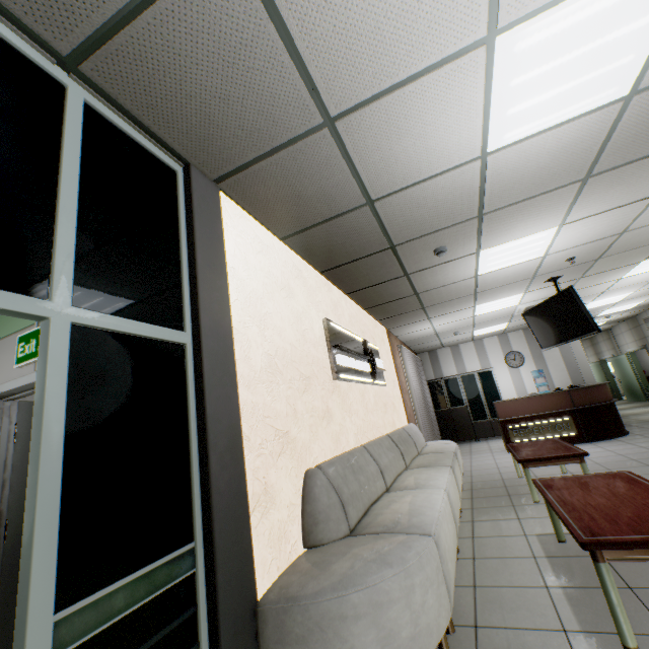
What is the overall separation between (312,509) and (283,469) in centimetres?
35

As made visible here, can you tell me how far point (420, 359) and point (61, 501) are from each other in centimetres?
1148

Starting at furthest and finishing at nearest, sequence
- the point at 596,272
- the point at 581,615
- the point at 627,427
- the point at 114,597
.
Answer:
the point at 627,427, the point at 596,272, the point at 581,615, the point at 114,597

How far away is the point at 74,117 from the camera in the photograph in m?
1.62

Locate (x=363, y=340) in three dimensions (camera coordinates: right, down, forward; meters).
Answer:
(0.64, 0.26, 5.30)

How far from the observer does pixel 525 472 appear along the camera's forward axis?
167 inches

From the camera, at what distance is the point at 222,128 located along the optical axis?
206 cm

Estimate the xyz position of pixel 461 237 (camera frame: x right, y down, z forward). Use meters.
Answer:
(1.70, -1.07, 4.02)

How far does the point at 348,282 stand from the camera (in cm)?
474

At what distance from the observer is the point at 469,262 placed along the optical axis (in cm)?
478

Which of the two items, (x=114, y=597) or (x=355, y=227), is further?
(x=355, y=227)

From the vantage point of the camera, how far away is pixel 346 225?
3338mm

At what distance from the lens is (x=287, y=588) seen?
1742mm

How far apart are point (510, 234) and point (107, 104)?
4.30 metres

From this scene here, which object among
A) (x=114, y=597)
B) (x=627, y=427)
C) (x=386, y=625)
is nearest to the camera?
(x=114, y=597)

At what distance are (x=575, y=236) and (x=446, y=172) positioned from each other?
3.01 metres

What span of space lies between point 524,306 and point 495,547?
20.3 feet

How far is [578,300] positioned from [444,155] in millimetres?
4322

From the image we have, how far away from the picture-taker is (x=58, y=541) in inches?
44.0

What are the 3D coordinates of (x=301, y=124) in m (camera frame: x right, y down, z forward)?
(-0.15, -1.32, 2.13)

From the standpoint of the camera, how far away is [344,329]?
4.48 metres

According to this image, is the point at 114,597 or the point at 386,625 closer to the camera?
the point at 114,597

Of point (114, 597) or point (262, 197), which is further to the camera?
point (262, 197)
